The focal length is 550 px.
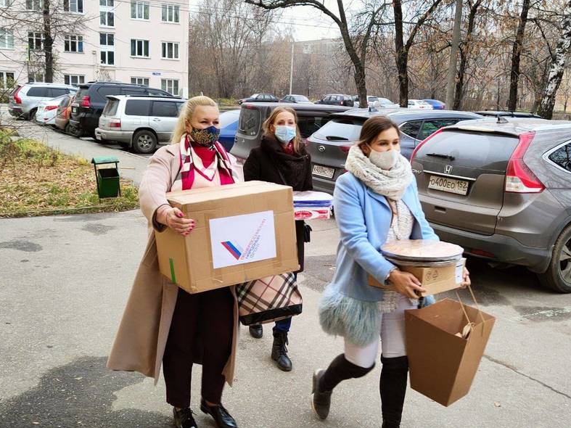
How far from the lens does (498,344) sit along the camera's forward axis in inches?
172

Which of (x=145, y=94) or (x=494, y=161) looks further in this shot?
(x=145, y=94)

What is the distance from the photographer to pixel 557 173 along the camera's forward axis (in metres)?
5.42

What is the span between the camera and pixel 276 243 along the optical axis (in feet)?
8.94

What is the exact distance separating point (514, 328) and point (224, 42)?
61.0 meters

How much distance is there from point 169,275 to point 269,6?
1783 centimetres

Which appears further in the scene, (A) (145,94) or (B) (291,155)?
(A) (145,94)

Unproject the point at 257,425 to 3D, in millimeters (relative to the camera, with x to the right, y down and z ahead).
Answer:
(-158, 1183, 3105)

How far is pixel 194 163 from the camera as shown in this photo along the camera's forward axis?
2894 mm

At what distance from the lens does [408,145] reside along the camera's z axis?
8234 mm

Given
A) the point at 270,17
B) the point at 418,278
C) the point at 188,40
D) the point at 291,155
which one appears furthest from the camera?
the point at 188,40

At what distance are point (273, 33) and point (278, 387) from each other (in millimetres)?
67222

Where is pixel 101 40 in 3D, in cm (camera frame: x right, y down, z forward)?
(-1766, -1665, 5312)

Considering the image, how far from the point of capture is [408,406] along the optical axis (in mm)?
3371

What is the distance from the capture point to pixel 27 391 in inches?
132

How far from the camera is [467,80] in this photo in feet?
65.9

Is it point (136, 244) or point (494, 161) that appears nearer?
point (494, 161)

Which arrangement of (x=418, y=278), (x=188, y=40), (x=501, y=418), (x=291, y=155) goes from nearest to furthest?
1. (x=418, y=278)
2. (x=501, y=418)
3. (x=291, y=155)
4. (x=188, y=40)

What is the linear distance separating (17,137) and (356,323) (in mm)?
13922

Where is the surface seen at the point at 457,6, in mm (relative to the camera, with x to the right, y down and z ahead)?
(4596, -5556, 14824)

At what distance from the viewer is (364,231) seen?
2672mm

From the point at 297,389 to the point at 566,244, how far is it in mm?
3476

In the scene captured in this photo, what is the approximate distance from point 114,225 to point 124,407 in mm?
4991
